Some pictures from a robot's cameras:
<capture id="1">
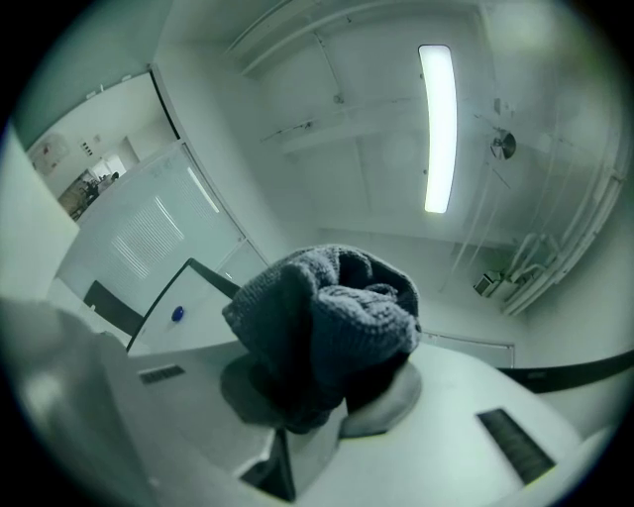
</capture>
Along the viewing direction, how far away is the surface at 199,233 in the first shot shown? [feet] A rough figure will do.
The surface at 199,233 in the first shot shown has a depth from the camera of 4 feet.
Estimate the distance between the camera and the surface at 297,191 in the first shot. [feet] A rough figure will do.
Seen from the camera, the surface at 297,191 in the first shot lies at a depth of 8 feet.
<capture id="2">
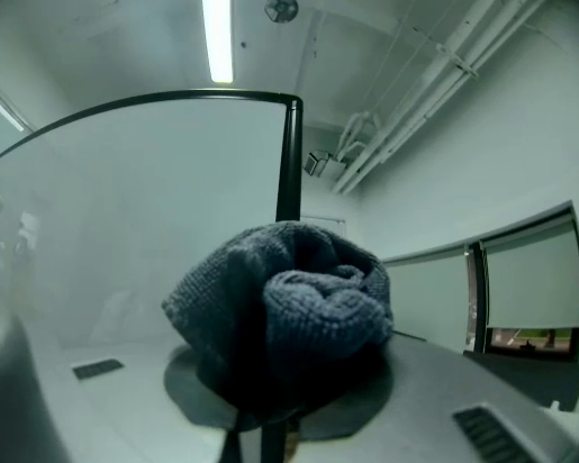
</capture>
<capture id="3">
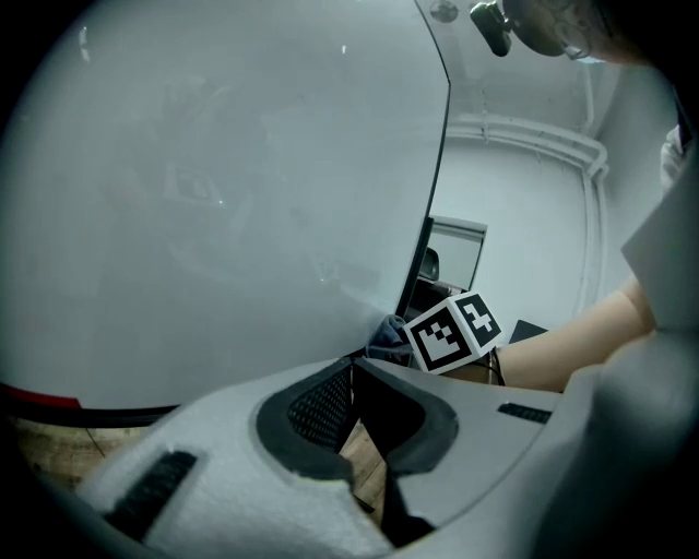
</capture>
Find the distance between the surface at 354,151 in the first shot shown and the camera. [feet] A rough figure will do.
The surface at 354,151 in the first shot shown is at a depth of 5 feet.
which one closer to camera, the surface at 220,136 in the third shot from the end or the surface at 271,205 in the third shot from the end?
Comparing how far the surface at 220,136 in the third shot from the end and the surface at 271,205 in the third shot from the end are from the camera, the nearer is the surface at 220,136 in the third shot from the end.
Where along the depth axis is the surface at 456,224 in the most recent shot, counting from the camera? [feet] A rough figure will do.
The surface at 456,224 in the most recent shot sits 5 feet from the camera.
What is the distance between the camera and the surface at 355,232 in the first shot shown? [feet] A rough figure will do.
Looking through the camera, the surface at 355,232 in the first shot shown is about 9 feet away.
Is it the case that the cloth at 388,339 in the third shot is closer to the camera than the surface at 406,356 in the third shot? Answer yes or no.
no
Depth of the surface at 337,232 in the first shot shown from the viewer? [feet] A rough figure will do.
The depth of the surface at 337,232 in the first shot shown is 9 feet.
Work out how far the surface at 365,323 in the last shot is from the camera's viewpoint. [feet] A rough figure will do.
The surface at 365,323 in the last shot is at a depth of 1 foot.
